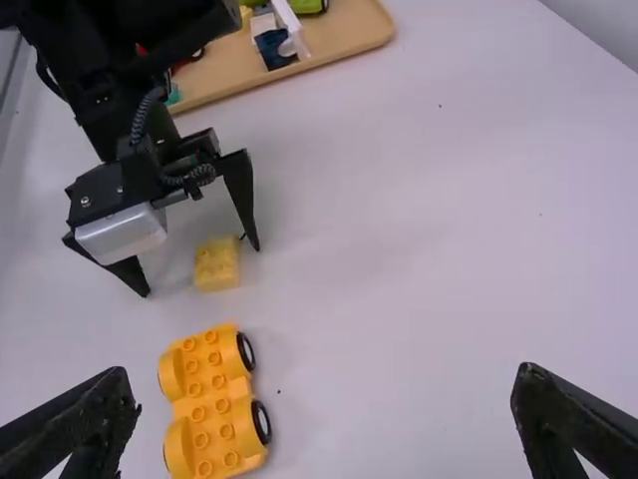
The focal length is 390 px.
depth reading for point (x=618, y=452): 6.2 centimetres
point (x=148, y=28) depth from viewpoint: 22.7 centimetres
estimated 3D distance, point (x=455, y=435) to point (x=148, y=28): 30.4 centimetres
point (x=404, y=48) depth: 44.5 centimetres
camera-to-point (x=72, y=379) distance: 29.5 centimetres
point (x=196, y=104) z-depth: 44.1 centimetres
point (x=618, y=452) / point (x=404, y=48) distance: 46.4 centimetres
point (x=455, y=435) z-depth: 23.6 centimetres
